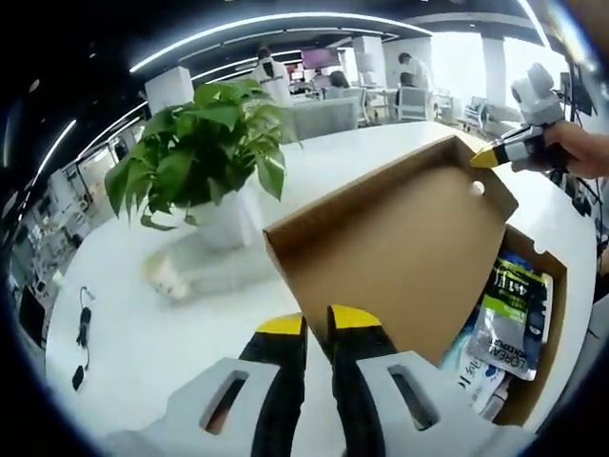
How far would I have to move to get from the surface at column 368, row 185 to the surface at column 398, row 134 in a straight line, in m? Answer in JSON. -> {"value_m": 0.802}
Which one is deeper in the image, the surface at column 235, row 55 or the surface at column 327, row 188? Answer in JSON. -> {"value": "surface at column 235, row 55"}
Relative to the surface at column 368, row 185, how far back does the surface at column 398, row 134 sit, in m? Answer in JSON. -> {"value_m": 0.632}
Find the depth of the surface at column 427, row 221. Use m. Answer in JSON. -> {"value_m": 0.175}
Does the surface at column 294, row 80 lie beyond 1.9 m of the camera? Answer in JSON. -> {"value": true}
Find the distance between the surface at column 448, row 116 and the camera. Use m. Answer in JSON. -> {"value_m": 3.270}
